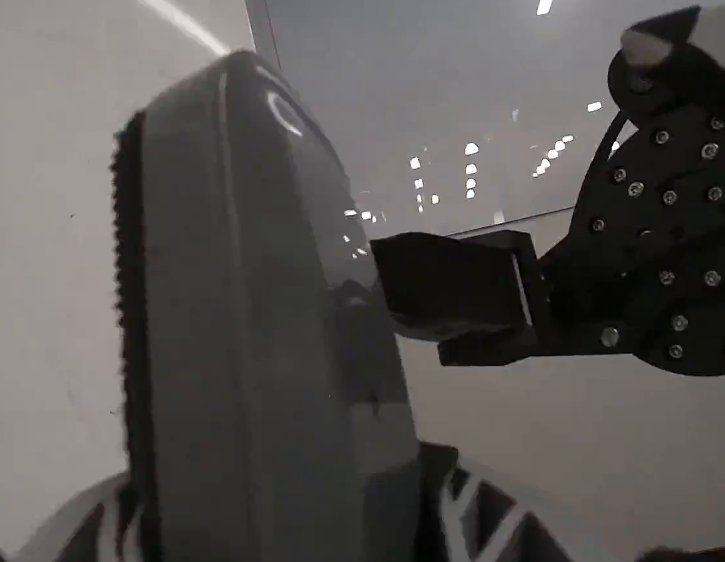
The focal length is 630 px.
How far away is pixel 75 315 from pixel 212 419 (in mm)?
262

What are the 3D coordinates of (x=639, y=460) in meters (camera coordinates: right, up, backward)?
(0.856, -0.548, -1.909)

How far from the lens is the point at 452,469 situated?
0.359ft

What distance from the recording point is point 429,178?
1.977 metres

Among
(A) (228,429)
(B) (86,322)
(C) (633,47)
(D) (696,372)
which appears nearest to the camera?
(A) (228,429)

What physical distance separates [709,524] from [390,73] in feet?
5.645

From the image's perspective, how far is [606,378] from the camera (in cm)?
191.7

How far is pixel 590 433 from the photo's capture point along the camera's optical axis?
6.340ft

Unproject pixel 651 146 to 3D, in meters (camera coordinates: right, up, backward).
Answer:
(0.091, 0.042, -0.195)

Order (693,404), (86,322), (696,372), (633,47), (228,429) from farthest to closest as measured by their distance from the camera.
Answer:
(693,404) > (86,322) > (696,372) > (633,47) > (228,429)

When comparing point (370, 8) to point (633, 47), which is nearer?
point (633, 47)

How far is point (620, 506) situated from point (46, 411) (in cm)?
201.5

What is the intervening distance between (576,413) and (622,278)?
188.0 centimetres

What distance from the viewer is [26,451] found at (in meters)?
0.249

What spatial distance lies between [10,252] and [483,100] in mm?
1837

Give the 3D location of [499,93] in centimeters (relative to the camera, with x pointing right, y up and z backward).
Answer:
(42.6, 57.5, -192.6)

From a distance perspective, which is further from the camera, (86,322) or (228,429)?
(86,322)

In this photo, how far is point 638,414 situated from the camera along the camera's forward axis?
1.905 metres

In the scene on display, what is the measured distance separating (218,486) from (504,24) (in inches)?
81.34

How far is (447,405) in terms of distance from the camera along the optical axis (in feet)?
6.578

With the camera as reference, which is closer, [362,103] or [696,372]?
[696,372]

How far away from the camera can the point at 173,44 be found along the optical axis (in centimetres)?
50.3

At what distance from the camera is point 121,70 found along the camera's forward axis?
0.403 metres
